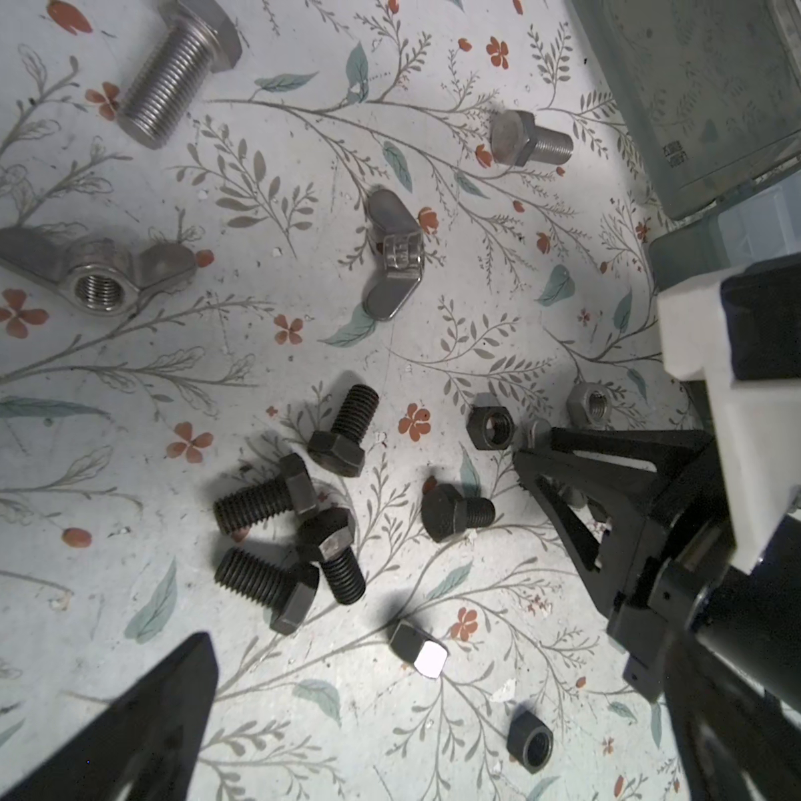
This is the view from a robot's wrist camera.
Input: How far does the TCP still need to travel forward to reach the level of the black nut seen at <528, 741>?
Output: 6.9 centimeters
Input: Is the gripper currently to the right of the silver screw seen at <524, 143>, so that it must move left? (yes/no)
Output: No
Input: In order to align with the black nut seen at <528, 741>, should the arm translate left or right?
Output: Right
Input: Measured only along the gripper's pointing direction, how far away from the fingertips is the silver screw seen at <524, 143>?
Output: 19.7 centimeters
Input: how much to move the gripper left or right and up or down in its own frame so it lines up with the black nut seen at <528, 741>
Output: 4.7 centimeters right / 15.8 centimeters down
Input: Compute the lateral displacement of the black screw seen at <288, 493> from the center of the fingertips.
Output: 5.3 centimeters left
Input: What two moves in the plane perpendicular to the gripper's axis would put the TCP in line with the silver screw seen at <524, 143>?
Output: 4.7 centimeters right / 9.5 centimeters up
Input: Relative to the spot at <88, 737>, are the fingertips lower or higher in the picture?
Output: Higher
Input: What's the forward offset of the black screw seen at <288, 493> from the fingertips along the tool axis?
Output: 7.1 centimeters
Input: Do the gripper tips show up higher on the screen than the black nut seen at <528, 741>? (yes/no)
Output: Yes
